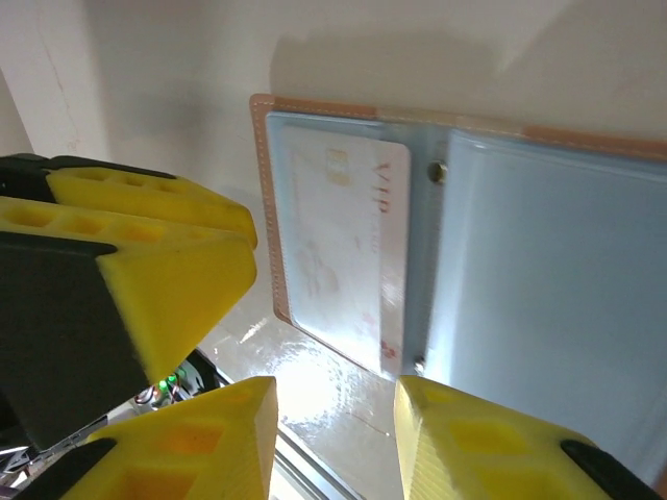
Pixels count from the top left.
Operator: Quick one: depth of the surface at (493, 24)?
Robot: 9.1 centimeters
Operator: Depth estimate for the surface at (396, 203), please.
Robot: 11.9 centimeters
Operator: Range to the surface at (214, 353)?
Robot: 31.3 centimeters
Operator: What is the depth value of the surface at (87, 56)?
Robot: 26.4 centimeters
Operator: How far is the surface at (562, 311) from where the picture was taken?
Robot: 9.7 centimeters
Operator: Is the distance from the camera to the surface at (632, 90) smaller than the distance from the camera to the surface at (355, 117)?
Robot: yes
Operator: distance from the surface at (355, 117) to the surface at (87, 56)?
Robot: 23.2 centimeters
